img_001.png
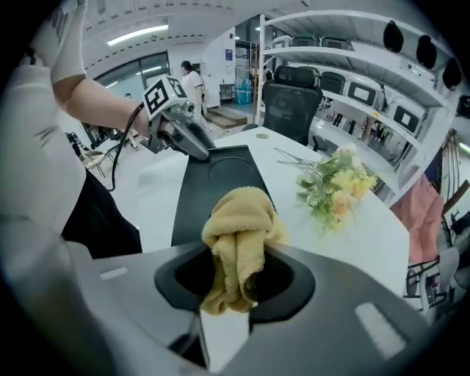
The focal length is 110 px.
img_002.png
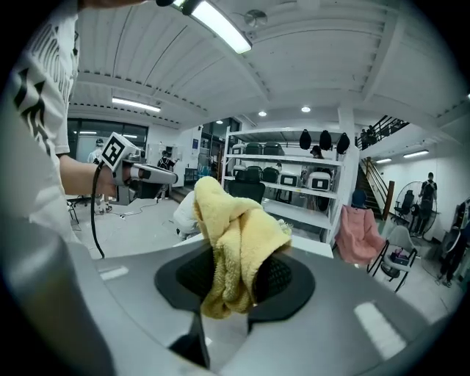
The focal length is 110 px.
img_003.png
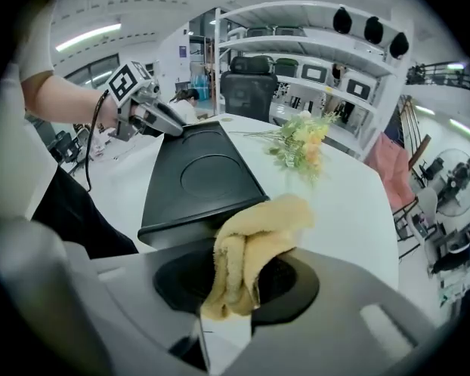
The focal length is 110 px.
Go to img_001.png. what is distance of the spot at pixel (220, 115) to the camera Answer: Looking through the camera, the spot at pixel (220, 115) is about 302.4 cm away.
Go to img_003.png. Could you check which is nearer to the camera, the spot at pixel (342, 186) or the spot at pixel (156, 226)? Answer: Between the spot at pixel (342, 186) and the spot at pixel (156, 226), the one closer to the camera is the spot at pixel (156, 226).
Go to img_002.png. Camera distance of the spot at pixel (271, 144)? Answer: The distance between the lens and the spot at pixel (271, 144) is 171.6 cm.
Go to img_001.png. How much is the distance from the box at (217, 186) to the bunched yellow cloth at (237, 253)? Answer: Measured in 3D, the distance from the box at (217, 186) to the bunched yellow cloth at (237, 253) is 11.7 cm.
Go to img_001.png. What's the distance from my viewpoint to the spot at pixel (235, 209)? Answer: The spot at pixel (235, 209) sits 9.2 cm from the camera.
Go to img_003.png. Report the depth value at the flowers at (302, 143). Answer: Along the camera's viewing axis, the flowers at (302, 143) is 24.6 cm out.
